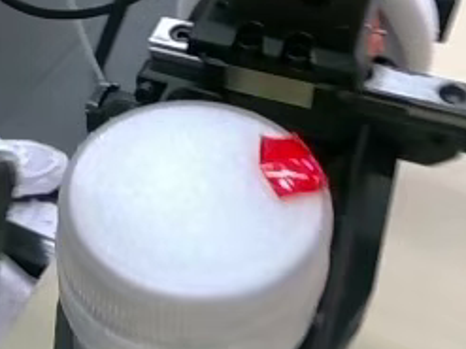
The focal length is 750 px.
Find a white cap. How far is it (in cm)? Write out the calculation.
Position in the image: (191, 270)
Endpoints: (57, 249), (329, 249)
Size in pixels = 329 - 57 = 272 px
Physical size ≈ 4.0 cm
Depth = focal length × physical size / size in pixels = 750 × 4.0 / 272 = 11.0 cm
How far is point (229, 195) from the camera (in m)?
0.112
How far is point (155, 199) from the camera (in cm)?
11.1
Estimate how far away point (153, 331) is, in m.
0.103
